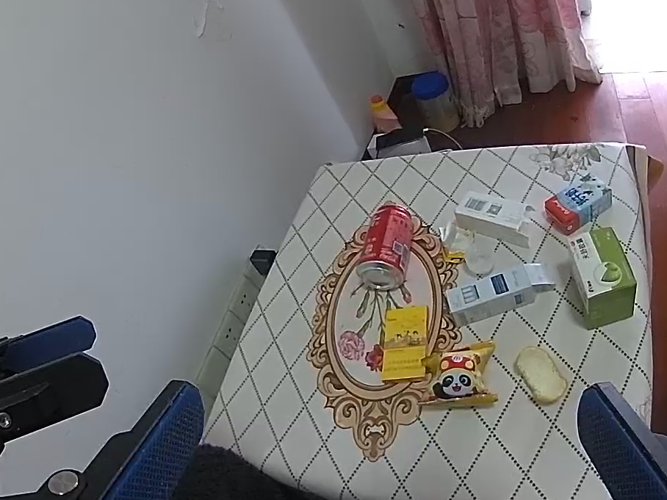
Is the panda snack wrapper's pixel x-coordinate greater than half the image width? Answer: yes
To blur out the panda snack wrapper for privacy, which half of the image can stay sharp, left or right? Answer: left
